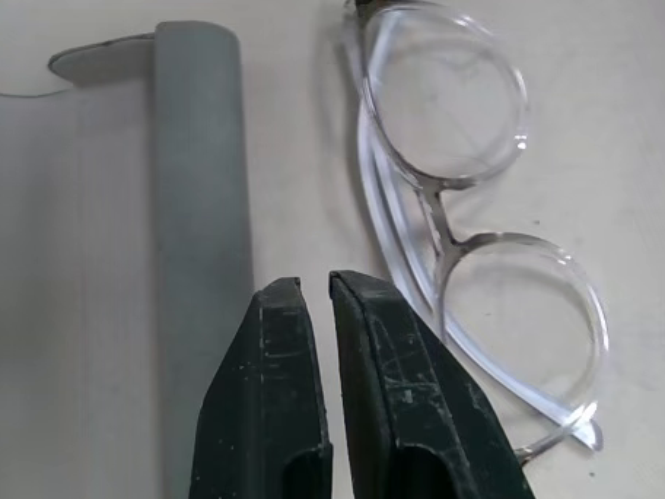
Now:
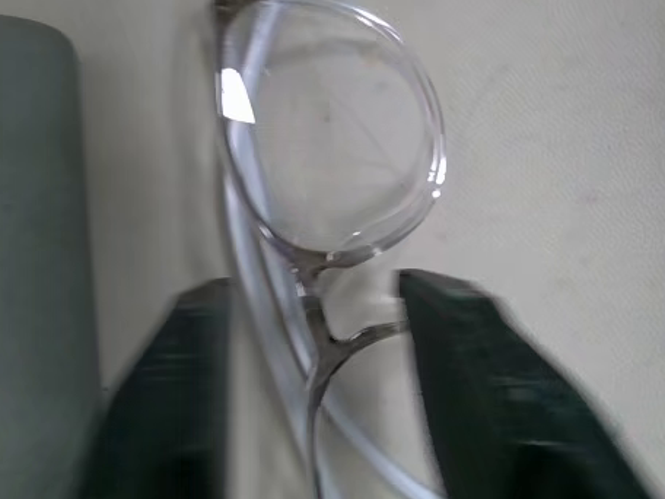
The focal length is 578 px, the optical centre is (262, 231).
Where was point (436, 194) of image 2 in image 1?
[522, 146]
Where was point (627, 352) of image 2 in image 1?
out of view
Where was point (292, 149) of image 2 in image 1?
[406, 120]
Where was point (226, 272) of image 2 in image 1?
[356, 214]
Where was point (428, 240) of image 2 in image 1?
[515, 182]
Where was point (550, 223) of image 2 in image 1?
[614, 167]
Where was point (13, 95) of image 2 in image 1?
[206, 80]
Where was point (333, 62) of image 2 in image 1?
[436, 55]
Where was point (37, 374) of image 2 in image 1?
[219, 281]
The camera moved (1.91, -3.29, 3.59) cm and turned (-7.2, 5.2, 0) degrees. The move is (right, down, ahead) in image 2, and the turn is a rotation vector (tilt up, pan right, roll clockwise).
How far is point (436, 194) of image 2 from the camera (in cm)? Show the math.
In image 1: (522, 146)
Lens distortion: small
Without the rotation = (522, 146) rotated by (7.2, -5.2, 0) degrees = (467, 74)
Parallax in y = 74 - 194 = -120 px
Pixels from centre = 74 - 231 = -157 px
Depth = (focal length * move down - pixels from centre * move ahead) / parallax = (578 * (-3.29) - (-157) * 3.59) / (-120) = (-1901.62 - (-563.63)) / (-120) = -1337.99 / (-120) = 11.1 cm
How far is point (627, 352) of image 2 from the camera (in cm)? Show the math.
In image 1: out of view, so can't triangulate
Depth by eye ≈ 11.0 cm
